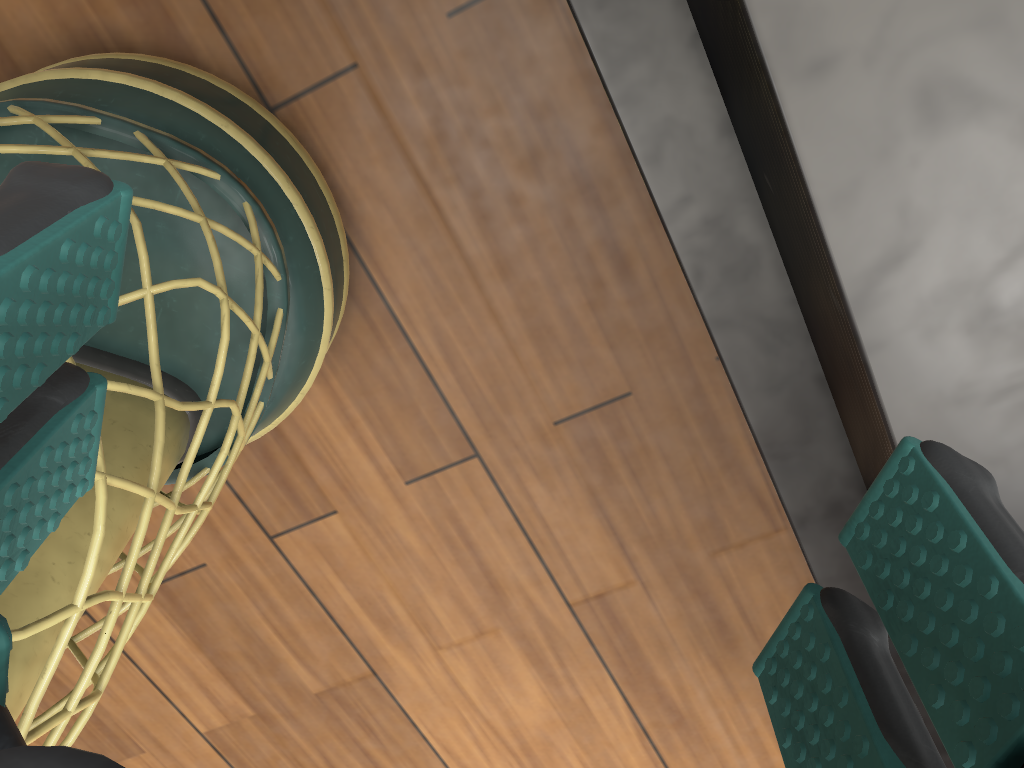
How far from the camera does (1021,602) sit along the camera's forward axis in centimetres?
10.1

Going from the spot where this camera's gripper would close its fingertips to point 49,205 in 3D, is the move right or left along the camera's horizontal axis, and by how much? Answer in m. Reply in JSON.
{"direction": "left", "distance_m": 0.049}

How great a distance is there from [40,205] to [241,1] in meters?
1.212

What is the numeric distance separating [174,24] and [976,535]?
1.289 meters

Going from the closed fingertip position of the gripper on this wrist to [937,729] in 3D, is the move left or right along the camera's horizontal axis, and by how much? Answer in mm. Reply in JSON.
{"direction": "right", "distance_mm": 55}

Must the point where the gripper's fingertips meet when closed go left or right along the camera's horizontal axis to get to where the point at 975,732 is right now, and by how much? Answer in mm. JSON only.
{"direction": "right", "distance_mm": 56}

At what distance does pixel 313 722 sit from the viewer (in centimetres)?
183.2

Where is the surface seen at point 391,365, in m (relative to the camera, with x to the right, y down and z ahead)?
(-0.193, -0.030, 1.427)

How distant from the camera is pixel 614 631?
5.546ft

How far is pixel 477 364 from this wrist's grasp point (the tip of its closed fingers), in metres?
1.289

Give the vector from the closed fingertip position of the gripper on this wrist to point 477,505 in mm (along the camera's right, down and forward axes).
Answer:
(-56, 200, 1421)

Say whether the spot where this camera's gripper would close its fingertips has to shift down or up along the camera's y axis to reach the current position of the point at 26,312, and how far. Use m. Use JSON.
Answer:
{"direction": "up", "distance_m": 0.019}

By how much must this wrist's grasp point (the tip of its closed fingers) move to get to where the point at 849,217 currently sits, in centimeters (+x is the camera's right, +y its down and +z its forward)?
(9.7, -5.7, 11.0)

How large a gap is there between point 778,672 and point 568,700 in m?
1.741

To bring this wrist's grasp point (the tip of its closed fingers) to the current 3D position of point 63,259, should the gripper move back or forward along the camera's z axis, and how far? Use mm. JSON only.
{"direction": "back", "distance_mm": 34}

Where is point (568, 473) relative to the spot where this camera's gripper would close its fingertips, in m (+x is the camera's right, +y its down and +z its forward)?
(0.100, 0.141, 1.384)

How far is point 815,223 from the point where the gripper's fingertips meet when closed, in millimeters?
153

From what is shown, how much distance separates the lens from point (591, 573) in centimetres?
162.4

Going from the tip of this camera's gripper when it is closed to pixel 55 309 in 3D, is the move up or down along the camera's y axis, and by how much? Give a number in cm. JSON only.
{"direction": "up", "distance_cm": 2.0}

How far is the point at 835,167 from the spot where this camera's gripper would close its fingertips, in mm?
154
